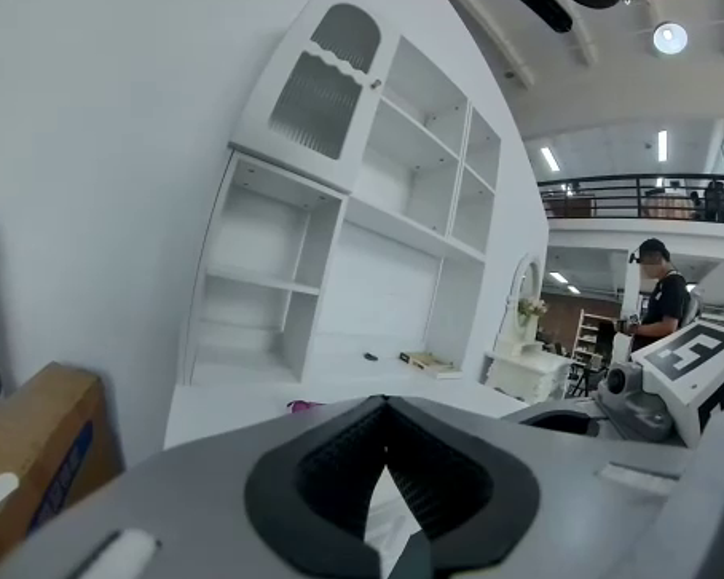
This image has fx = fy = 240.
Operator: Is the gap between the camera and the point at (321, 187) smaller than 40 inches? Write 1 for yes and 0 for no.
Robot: 1
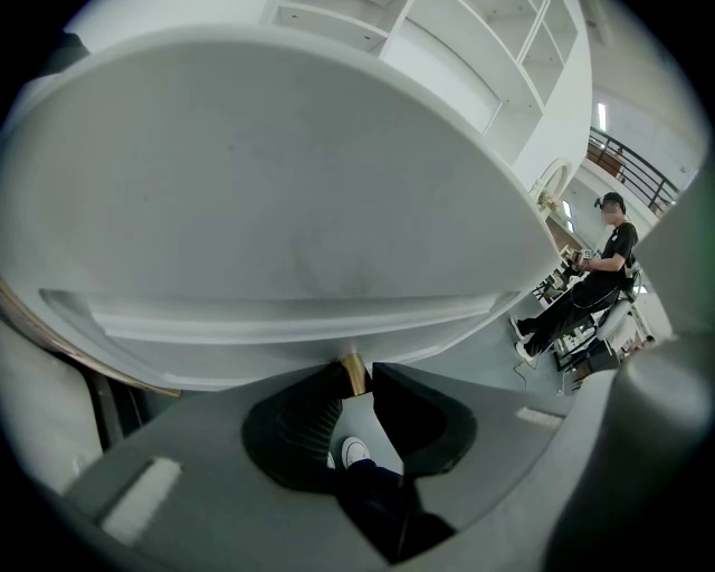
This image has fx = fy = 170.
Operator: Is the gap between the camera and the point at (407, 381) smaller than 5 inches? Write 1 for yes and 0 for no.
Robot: 1
